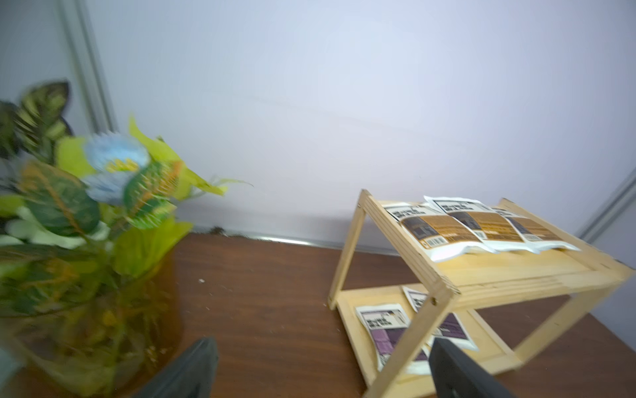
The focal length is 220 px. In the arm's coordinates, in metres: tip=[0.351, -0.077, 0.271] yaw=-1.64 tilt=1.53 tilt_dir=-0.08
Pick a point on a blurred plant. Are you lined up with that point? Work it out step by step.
Blurred plant: pixel (86, 214)
Going straight down, the gripper lands: below the picture
Gap right in the picture: about -0.197 m
Gap up in the picture: about 0.110 m
Picture right, in the arm's axes = (cos(yaw), sin(yaw)) = (cos(-1.64), sin(-1.64)) = (-0.069, -0.998)
Picture up, in the arm's axes = (-sin(yaw), cos(yaw)) = (0.998, -0.069)
Move = gap right * picture right + gap up * picture up = -0.197 * (-0.069, -0.998) + 0.110 * (0.998, -0.069) = (0.123, 0.189) m
New position = tip + move = (0.351, -0.077) + (0.123, 0.189) = (0.474, 0.112) m
Distance to move = sqrt(0.123^2 + 0.189^2) = 0.225 m
Lined up (within 0.02 m)? 0.225 >= 0.02, so no
